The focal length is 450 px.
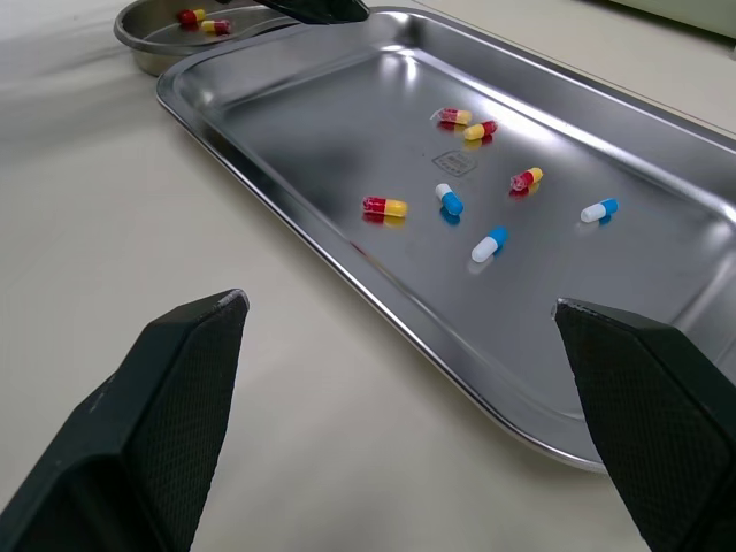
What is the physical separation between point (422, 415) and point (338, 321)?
0.155 ft

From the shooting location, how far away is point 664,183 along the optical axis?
236 mm

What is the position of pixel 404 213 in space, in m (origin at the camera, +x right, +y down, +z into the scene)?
(0.017, -0.031, 0.211)

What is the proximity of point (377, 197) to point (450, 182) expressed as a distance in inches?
1.58

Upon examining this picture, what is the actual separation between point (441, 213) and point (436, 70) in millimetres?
158

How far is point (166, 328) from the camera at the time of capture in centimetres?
7.3

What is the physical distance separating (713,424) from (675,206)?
204 millimetres

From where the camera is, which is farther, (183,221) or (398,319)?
(183,221)

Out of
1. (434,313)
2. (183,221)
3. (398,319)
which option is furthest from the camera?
(183,221)

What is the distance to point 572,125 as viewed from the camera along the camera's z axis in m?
0.272

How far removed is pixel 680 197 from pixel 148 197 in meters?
0.267

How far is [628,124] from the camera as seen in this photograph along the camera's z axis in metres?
0.255

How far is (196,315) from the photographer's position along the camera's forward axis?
7.8cm

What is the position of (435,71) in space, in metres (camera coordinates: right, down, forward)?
(0.047, -0.146, 0.317)

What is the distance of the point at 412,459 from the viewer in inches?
5.38

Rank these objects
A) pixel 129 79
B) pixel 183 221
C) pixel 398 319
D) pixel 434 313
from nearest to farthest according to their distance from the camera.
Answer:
pixel 398 319 < pixel 434 313 < pixel 183 221 < pixel 129 79

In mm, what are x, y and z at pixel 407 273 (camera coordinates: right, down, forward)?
(16, -2, 185)

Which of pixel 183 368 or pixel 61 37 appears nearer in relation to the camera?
pixel 183 368

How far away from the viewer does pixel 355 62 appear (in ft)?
1.030

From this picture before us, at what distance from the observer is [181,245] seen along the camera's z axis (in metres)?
0.196

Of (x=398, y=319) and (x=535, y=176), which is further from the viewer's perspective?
(x=535, y=176)

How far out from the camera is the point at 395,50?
0.329 m

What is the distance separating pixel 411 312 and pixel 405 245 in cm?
5.5
